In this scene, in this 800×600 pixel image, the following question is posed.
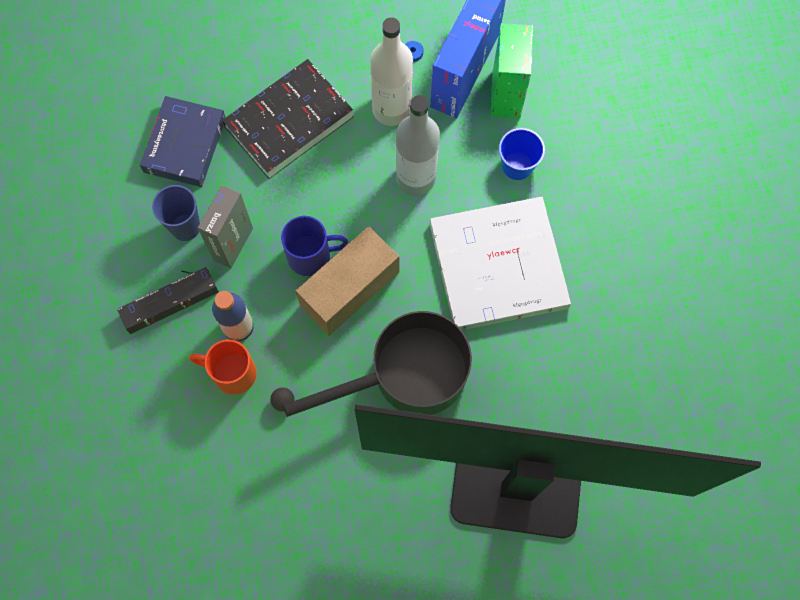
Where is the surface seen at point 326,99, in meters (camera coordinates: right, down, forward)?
(-0.141, -0.385, 2.057)

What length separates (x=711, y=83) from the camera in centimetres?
210.5

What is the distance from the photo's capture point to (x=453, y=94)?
6.551ft

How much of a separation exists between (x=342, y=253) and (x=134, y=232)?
41.3cm

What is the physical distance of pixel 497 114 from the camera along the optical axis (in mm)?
2072

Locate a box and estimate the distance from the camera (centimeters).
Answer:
[499,263], 196.2 centimeters

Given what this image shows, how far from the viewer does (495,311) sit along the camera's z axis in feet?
6.35

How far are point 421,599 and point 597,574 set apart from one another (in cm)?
30.4

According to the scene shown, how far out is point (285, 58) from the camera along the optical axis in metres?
2.12

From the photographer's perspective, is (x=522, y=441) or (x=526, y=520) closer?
(x=522, y=441)

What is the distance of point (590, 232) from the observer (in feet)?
6.61

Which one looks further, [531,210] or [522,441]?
[531,210]

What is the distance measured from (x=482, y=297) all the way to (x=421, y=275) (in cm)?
12.5

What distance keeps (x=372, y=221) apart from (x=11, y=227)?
677 mm

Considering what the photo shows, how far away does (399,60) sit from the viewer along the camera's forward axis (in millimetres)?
1872

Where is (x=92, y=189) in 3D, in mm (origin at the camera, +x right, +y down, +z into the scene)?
(-584, -210, 2034)

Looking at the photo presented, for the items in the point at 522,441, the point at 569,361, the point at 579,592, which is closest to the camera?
the point at 522,441

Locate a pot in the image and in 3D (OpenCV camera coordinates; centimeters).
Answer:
(409, 366), at (1.7, 12.0, 193.2)

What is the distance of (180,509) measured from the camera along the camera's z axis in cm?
186.1
